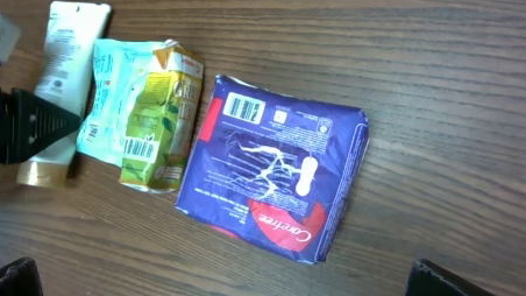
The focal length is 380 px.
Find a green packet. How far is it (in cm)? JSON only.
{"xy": [137, 126], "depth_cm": 34.4}
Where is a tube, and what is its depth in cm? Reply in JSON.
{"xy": [78, 19], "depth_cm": 42.1}
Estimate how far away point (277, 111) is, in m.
0.293
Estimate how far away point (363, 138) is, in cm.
28.1
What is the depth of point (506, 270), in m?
0.279
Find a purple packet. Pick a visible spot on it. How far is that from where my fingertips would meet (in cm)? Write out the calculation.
Where the fingertips would meet: pixel (220, 279), depth ≈ 9.5 cm
Purple packet: pixel (275, 161), depth ≈ 28.8 cm
Ahead = object depth − fingertip depth = 28.8 − 9.5 = 19.3 cm
Right of the fingertips ≈ 4.1 cm
Down from the fingertips ≈ -1.9 cm
Distance = √(ahead² + right² + down²) = √(19.3² + 4.1² + (-1.9)²) = 19.8 cm
